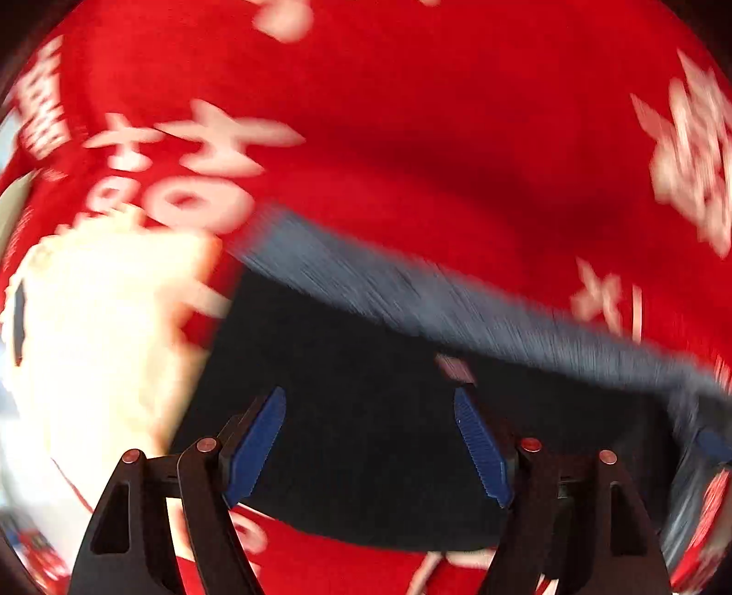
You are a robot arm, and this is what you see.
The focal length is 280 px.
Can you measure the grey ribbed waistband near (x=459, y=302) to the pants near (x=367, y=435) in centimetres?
~10.8 cm

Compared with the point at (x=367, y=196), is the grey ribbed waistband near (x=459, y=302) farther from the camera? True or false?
false

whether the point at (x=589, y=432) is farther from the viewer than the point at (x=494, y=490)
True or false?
true

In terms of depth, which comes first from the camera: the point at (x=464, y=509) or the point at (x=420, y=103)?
the point at (x=464, y=509)

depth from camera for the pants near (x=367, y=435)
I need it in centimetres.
~15.0 cm

